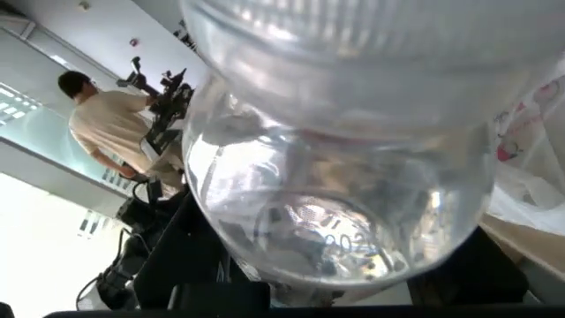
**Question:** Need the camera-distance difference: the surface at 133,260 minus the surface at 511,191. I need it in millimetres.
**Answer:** 128 millimeters farther.

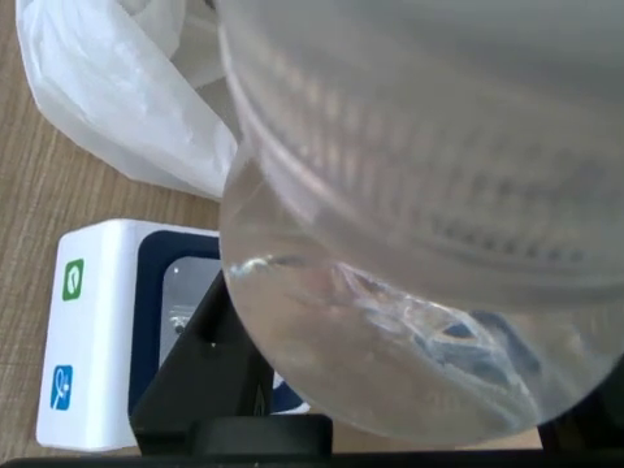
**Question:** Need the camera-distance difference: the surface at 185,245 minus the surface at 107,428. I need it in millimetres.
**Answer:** 34 millimeters farther.

